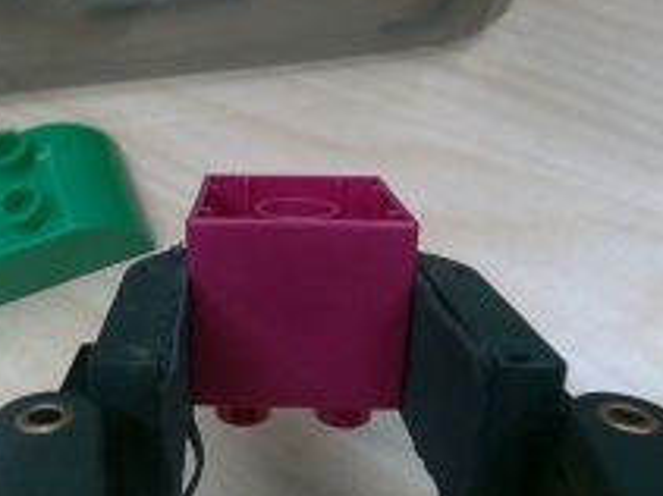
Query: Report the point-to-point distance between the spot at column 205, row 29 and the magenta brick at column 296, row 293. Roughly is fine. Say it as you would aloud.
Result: ten centimetres
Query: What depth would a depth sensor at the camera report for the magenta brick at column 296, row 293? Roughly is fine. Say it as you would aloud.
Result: nine centimetres
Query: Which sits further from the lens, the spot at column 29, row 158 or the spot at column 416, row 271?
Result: the spot at column 29, row 158
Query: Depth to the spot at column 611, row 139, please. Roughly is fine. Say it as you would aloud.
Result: eighteen centimetres
